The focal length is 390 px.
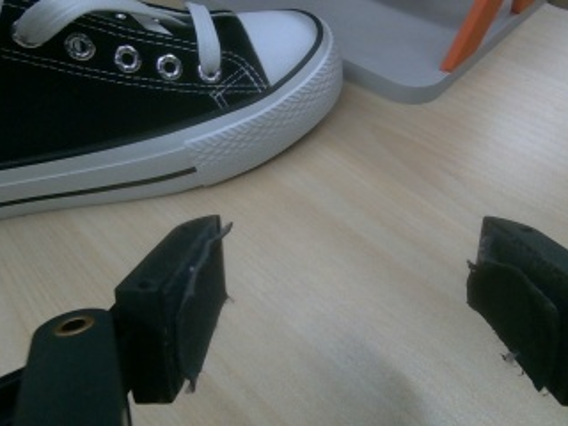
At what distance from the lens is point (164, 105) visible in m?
0.166

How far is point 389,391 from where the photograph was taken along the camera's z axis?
0.132m

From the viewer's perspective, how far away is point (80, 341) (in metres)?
0.061

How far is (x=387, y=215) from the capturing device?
0.585ft

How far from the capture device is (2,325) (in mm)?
155

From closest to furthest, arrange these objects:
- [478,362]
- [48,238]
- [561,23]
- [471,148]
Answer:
[478,362] → [48,238] → [471,148] → [561,23]

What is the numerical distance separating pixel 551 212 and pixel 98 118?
8.12 inches

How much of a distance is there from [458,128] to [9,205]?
0.226 metres

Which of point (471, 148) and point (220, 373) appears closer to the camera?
point (220, 373)

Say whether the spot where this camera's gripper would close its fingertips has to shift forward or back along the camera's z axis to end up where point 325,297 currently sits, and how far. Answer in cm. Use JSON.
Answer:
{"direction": "forward", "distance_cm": 4.4}

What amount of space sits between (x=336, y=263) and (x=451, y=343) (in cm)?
5.4

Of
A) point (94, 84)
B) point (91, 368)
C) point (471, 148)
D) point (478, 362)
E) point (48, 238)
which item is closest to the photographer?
point (91, 368)

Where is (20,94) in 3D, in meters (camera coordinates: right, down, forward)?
(-0.097, -0.044, 0.150)

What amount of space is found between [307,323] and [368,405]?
0.117ft

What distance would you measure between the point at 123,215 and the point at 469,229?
0.160m

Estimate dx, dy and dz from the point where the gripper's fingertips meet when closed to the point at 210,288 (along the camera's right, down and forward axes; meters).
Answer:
(-0.034, 0.010, -0.025)

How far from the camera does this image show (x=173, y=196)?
0.192 meters

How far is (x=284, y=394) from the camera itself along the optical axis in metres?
0.133

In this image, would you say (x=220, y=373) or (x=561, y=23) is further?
(x=561, y=23)

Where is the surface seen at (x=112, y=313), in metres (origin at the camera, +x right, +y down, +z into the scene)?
(-0.029, 0.017, 0.068)

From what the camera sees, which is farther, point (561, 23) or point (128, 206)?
point (561, 23)

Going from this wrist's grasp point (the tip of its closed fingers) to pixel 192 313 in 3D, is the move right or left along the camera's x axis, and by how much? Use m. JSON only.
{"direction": "left", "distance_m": 0.035}

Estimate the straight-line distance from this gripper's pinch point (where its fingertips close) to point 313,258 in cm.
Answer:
5.7

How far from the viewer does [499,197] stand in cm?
18.2

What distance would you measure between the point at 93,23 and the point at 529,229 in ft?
0.524

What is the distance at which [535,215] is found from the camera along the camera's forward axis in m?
0.174

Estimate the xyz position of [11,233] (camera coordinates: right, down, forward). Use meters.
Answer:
(-0.122, 0.009, 0.182)
